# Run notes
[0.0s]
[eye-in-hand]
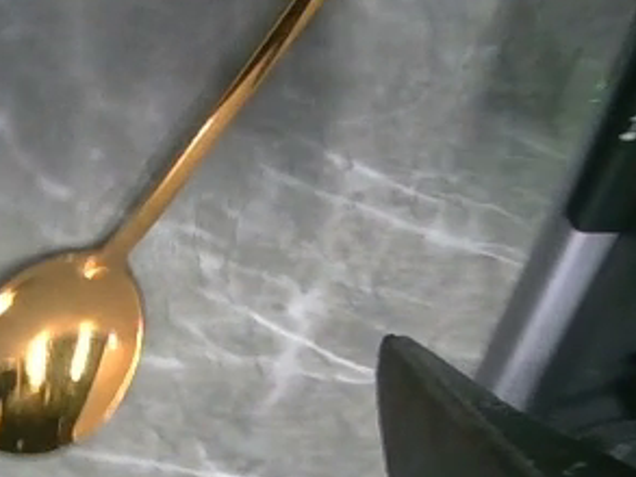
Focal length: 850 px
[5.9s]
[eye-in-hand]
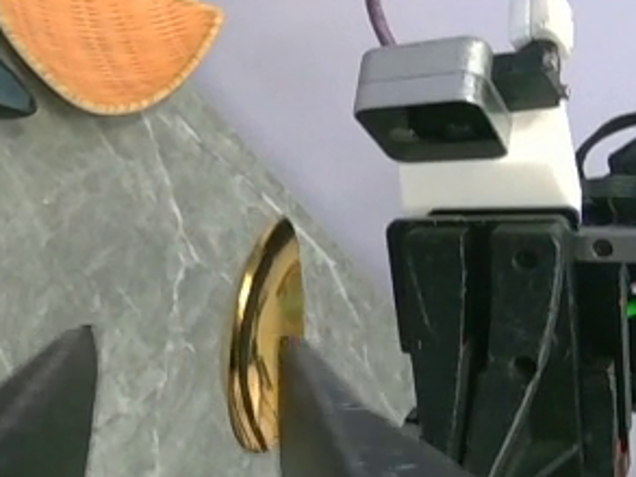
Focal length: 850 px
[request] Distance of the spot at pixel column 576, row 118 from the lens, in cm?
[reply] About 80.4 centimeters.
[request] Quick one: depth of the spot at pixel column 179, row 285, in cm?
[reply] About 66.9 centimeters.
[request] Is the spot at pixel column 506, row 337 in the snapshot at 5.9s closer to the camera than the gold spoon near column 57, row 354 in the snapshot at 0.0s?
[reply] No.
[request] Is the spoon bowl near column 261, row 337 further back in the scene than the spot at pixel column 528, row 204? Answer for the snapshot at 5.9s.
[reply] No.
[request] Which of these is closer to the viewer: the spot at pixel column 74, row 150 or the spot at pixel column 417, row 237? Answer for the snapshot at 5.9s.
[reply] The spot at pixel column 417, row 237.
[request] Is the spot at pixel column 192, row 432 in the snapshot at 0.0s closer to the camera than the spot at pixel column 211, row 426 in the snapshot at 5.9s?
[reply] Yes.
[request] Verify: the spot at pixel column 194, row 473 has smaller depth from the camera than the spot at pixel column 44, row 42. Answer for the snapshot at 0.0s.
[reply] No.
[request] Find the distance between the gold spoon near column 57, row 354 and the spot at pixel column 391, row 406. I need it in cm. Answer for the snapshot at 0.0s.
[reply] About 8.3 centimeters.
